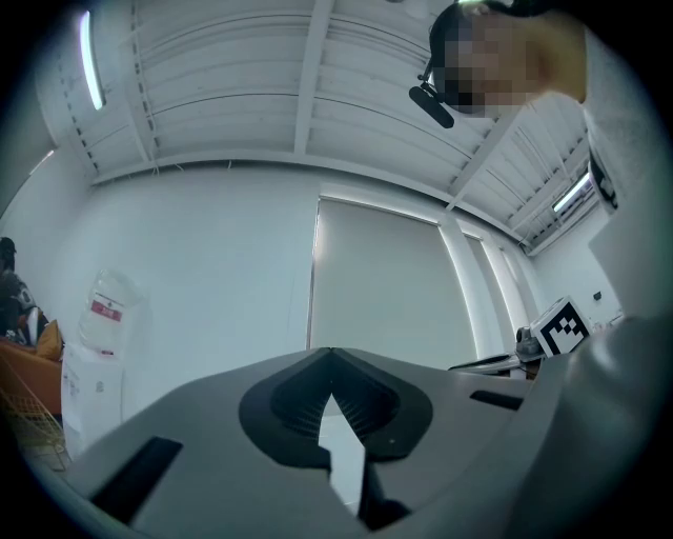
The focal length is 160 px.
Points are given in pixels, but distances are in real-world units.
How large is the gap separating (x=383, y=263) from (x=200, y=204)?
164.0 cm

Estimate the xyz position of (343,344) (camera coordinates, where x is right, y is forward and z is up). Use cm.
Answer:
(5.6, 92.0, -45.8)

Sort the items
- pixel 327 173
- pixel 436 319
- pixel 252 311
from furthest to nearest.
pixel 327 173
pixel 436 319
pixel 252 311

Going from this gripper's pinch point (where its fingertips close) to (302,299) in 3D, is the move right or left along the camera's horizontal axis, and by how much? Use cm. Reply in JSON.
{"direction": "left", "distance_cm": 18.2}

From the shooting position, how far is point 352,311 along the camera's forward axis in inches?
41.30

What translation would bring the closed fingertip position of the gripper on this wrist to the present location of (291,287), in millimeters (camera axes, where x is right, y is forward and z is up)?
(-245, 757, -45)

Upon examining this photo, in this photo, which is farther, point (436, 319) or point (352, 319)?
point (436, 319)

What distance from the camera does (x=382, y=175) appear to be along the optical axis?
1.492 meters

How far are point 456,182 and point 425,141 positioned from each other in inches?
29.46

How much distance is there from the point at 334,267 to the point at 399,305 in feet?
1.878

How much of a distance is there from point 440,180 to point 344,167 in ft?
4.259

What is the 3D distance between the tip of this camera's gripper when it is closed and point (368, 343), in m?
0.968

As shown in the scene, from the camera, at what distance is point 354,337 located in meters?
0.961

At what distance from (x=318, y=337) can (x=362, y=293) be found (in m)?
0.444

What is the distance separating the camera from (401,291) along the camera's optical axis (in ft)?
3.996

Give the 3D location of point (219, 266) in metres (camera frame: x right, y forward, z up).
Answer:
(-0.690, 0.830, 0.022)

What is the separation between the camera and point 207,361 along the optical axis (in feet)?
1.901

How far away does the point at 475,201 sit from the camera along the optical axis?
1841mm

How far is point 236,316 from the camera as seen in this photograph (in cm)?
72.4

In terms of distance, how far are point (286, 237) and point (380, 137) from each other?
1.407 m

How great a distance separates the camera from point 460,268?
59.76 inches

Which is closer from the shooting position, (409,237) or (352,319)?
(352,319)

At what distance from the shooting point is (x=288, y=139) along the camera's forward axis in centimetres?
130.7

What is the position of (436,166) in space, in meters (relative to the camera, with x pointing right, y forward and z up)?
(1.242, 1.515, 1.255)

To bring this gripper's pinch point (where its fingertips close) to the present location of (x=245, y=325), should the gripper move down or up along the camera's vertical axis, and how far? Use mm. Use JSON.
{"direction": "down", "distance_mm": 225}

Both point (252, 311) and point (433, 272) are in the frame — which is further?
point (433, 272)

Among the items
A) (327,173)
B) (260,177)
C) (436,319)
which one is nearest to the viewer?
(436,319)
